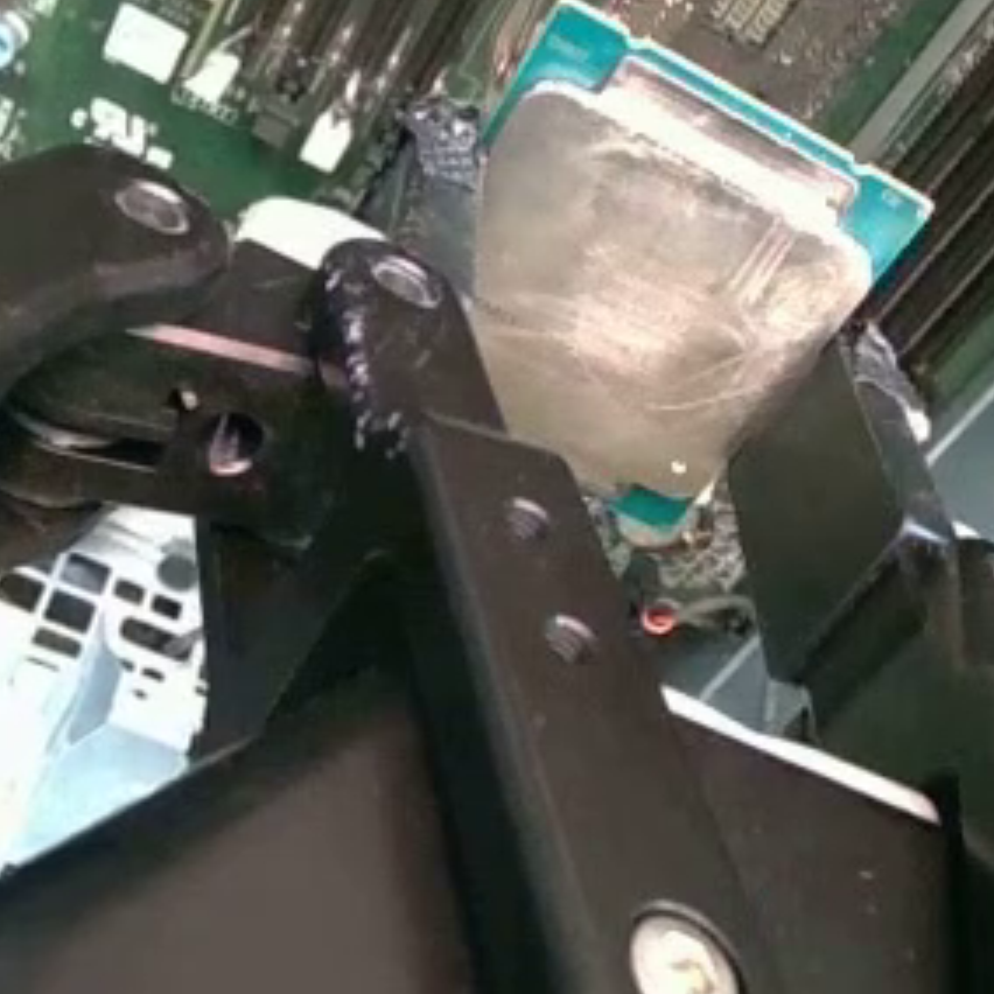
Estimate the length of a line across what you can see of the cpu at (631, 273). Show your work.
Real span ≈ 4.0 cm
Opposite edges: (480, 183), (796, 372)
Apparent span = sqrt((796 - 480)^2 + (372 - 183)^2) = 368 px
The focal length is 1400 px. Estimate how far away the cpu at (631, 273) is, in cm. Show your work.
Distance from the camera = focal length * real span / apparent span = 1400 * 4.0 / 368 = 15.2 cm
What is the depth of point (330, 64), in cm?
26.0
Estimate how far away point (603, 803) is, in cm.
6.8
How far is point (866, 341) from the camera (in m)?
0.152
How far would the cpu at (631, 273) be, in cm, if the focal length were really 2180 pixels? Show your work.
Distance from the camera = focal length * real span / apparent span = 2180 * 4.0 / 368 = 23.7 cm
